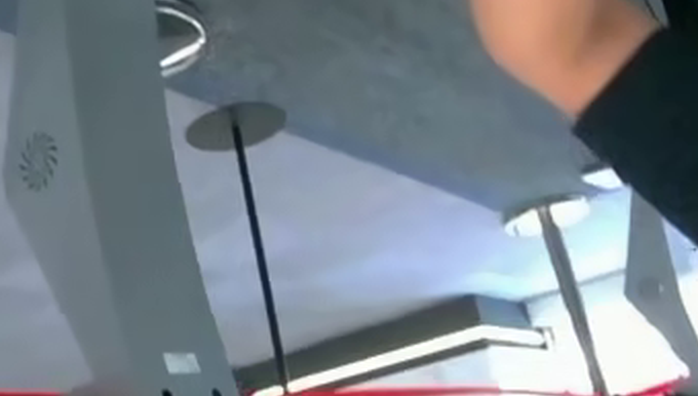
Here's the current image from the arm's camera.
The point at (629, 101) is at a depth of 0.69m.
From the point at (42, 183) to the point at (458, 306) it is 4.27m.
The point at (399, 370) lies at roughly 5.41m from the camera.
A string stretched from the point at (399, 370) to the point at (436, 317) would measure 0.39m.
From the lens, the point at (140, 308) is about 1.17m away.
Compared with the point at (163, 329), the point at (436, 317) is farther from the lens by 4.18m.
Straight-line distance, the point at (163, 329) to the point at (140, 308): 0.04m.
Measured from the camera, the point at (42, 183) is 1.25m away.
